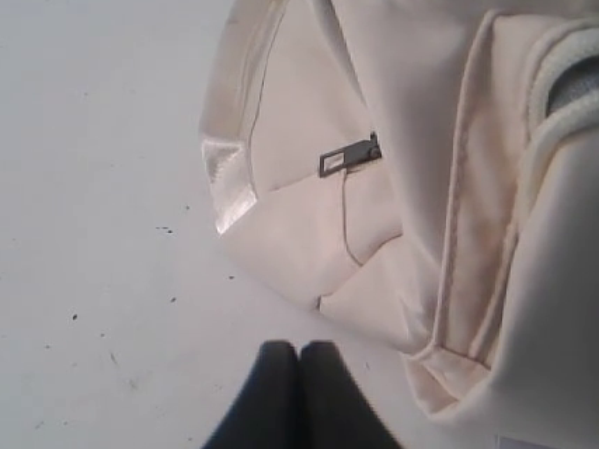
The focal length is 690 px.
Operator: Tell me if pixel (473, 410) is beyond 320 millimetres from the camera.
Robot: no
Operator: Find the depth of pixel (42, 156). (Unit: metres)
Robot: 0.366 metres
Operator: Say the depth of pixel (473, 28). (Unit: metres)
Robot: 0.140 metres
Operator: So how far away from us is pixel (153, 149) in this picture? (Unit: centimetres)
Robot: 35.8 centimetres
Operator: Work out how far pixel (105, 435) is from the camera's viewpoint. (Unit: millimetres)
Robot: 250 millimetres
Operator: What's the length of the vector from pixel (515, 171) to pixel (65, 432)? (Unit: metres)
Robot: 0.189 metres
